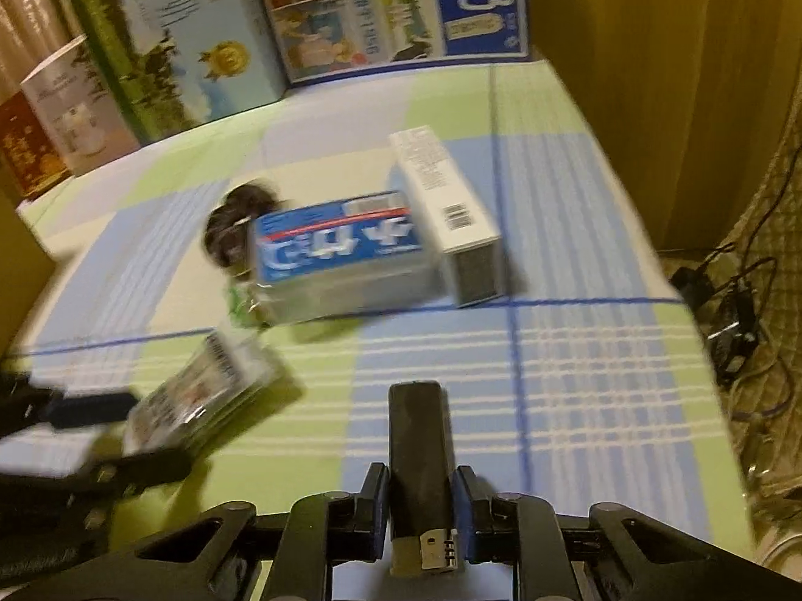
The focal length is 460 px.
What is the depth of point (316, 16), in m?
0.381
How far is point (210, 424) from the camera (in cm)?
20.0
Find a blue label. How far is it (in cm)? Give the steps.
Pixel: (324, 236)
Edges: (255, 252), (411, 217)
Apparent span = sqrt((411 - 255)**2 + (252 - 217)**2) = 160 px
Real span ~ 7.8 cm
Depth = focal length * real span / apparent span = 460 * 7.8 / 160 = 22.4 cm
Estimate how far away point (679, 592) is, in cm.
5.5
